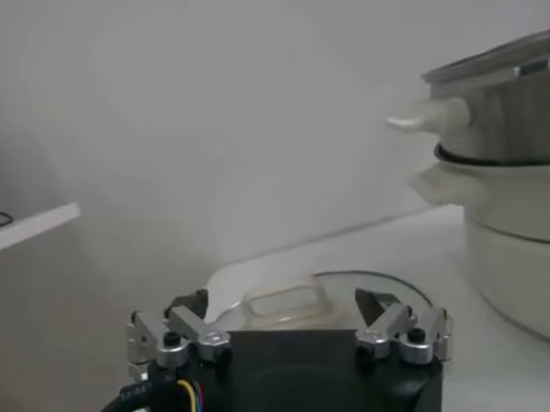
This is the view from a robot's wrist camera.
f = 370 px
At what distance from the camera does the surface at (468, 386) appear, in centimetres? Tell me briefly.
Looks like 27.3 centimeters.

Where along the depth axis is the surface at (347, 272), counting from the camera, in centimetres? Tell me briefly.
Somewhere near 50.6 centimeters.

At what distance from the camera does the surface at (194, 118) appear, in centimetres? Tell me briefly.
Approximately 63.9 centimeters.

